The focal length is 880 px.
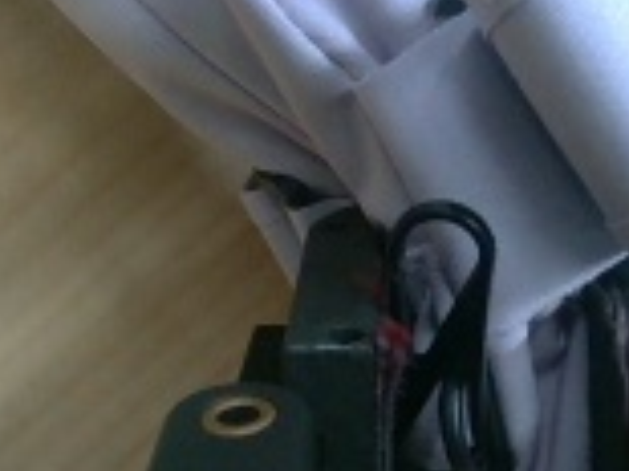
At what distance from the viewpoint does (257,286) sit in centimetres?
18.0

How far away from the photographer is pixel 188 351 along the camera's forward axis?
0.556ft

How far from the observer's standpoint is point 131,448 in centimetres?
15.8

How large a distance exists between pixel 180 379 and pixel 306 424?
0.325ft

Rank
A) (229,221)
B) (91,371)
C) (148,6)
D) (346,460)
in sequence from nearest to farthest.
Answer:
(346,460), (148,6), (91,371), (229,221)

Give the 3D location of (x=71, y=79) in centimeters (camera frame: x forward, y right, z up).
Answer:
(19.2, -5.1, 3.3)

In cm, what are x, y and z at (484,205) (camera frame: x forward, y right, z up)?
(8.6, 1.7, 0.3)

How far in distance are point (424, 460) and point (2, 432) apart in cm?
9.1

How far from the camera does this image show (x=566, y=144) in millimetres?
81

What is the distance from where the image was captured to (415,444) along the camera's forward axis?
0.09 m

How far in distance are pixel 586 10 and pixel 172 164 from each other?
4.88 inches

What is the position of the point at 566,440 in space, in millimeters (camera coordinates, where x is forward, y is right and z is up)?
(86, 25, -21)

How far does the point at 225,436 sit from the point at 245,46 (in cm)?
4.9

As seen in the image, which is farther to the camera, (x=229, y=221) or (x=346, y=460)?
(x=229, y=221)

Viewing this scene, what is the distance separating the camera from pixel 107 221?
0.586ft

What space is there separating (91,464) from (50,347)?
0.02 metres

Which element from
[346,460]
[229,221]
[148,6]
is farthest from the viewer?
[229,221]

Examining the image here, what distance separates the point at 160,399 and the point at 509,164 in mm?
98

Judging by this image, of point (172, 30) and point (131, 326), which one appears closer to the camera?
point (172, 30)

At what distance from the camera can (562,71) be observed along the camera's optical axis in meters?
0.08

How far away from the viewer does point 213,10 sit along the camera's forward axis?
10.1cm

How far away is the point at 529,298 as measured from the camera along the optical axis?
0.09 meters
